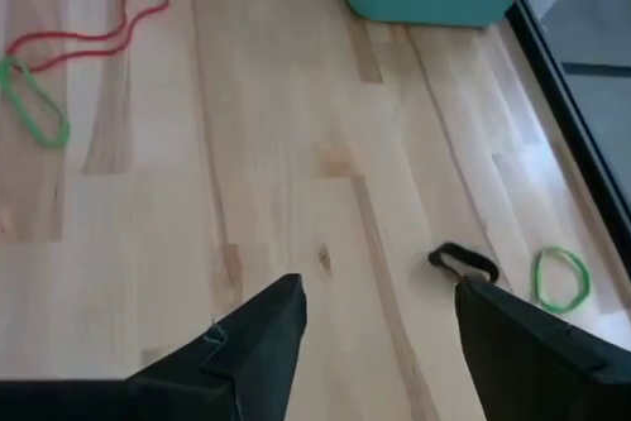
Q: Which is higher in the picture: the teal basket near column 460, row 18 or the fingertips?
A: the teal basket near column 460, row 18
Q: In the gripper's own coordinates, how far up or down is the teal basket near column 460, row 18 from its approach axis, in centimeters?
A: up 10.7 cm
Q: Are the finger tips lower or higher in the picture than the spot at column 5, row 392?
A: higher
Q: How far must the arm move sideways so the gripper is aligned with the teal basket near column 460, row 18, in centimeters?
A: right 10.9 cm
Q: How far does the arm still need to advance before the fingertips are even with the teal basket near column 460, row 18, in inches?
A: 15.3 in
